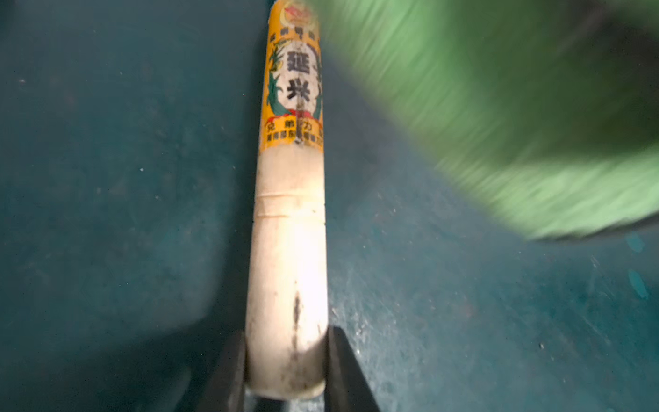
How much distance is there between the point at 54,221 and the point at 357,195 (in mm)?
103

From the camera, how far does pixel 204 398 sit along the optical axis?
63 millimetres

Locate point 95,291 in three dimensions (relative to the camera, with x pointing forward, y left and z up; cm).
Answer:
(8.0, 6.4, -2.2)

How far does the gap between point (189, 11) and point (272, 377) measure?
4.80 inches

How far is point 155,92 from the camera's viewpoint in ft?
0.324

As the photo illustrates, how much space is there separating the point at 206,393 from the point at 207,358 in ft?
0.099

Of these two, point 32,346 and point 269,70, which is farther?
point 269,70

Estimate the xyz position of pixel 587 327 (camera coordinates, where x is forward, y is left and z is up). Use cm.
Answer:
(18.9, -13.0, -5.7)

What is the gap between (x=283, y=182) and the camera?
0.089 meters

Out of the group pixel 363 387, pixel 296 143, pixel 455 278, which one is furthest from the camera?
pixel 455 278

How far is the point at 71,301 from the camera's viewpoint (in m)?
0.077

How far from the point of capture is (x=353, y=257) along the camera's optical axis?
4.93 inches

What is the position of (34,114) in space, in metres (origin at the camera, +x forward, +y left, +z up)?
(0.079, 0.087, 0.025)

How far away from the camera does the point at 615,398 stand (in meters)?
0.185

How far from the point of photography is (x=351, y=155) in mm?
136

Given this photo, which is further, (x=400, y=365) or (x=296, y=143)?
(x=400, y=365)

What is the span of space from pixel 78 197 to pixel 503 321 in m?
0.175

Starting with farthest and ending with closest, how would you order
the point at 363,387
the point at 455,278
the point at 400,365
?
1. the point at 455,278
2. the point at 400,365
3. the point at 363,387

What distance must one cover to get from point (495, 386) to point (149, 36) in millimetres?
188

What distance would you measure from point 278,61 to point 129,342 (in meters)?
0.091

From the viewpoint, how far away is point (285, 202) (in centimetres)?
8.7

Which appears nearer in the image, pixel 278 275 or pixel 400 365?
pixel 278 275

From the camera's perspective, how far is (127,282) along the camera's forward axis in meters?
0.085
